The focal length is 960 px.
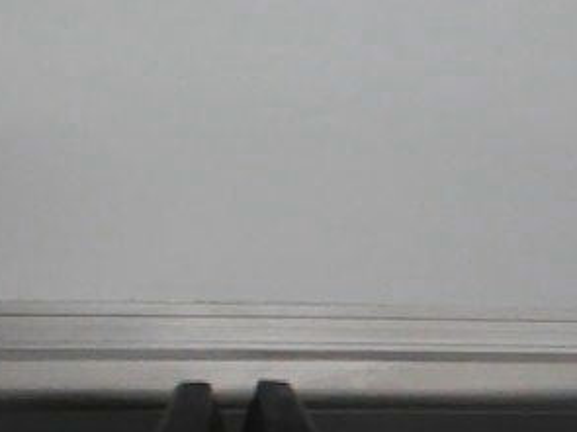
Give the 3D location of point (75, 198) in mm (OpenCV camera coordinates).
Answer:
(-43, -4, 192)

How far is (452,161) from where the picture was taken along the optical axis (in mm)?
208

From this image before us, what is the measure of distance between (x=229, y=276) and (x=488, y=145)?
0.063 metres

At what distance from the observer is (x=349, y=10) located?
0.676 ft

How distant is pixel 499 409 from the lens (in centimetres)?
19.3

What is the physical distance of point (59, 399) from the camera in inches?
6.62

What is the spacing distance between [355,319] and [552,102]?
0.066 metres

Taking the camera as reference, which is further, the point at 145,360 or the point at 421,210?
the point at 421,210

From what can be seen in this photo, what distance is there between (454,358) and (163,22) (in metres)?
0.090

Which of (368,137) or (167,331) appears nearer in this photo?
(167,331)

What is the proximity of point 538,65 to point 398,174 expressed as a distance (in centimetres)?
4.1

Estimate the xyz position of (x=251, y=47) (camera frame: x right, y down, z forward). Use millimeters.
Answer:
(-8, -35, 201)

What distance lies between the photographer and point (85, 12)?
19.5cm

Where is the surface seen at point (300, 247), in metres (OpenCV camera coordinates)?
(0.002, 0.006, 0.200)

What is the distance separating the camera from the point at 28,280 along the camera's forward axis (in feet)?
0.615

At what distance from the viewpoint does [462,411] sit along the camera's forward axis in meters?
0.191

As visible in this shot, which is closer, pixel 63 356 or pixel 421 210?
pixel 63 356

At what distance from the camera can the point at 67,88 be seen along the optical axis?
0.633 ft

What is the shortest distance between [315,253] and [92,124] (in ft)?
0.173

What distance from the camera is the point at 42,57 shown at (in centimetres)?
19.2
